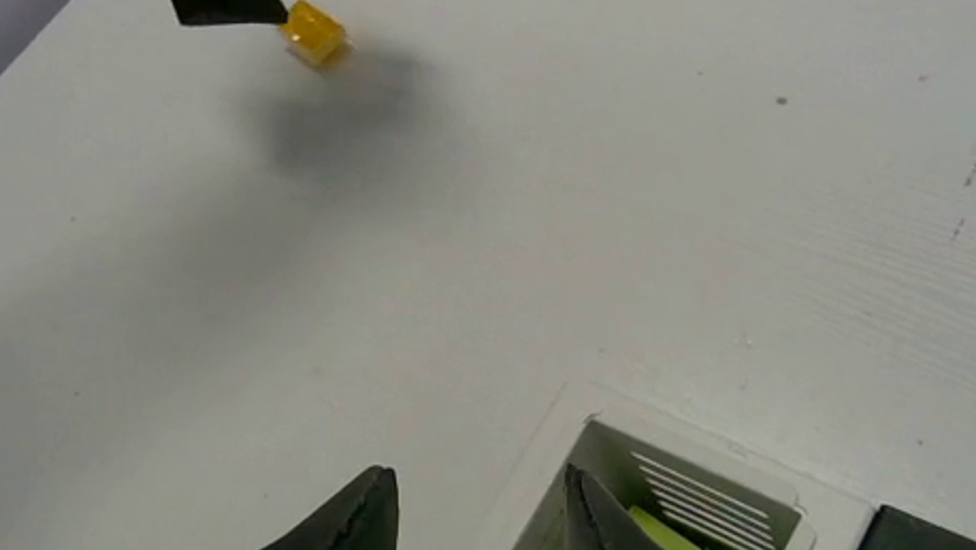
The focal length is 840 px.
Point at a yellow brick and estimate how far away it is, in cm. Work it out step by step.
Position in the image: (316, 35)
Opposite edges: (294, 51), (330, 14)
Size in the image = sqrt((330 - 294)^2 + (51 - 14)^2) = 52 px
Actual size: about 3.8 cm
Distance from the camera = focal length * actual size / size in the image = 840 * 3.8 / 52 = 61.4 cm
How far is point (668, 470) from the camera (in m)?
0.278
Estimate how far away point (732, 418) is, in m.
0.402
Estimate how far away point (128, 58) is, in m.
0.727
